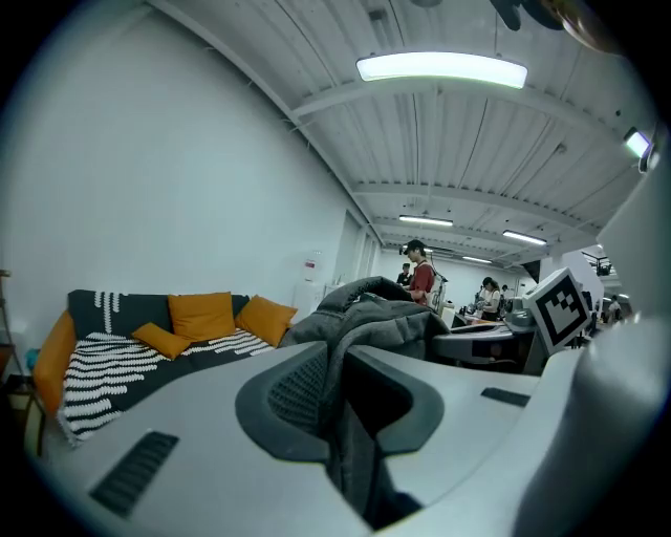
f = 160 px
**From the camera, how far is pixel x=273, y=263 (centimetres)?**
210.4 centimetres

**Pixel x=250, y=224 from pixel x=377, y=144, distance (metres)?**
2.306 metres

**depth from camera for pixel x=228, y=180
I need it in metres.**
1.338 metres

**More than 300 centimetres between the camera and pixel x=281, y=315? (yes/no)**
No

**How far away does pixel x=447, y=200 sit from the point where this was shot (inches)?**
126.6 inches

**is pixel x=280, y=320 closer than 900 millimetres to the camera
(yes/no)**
No

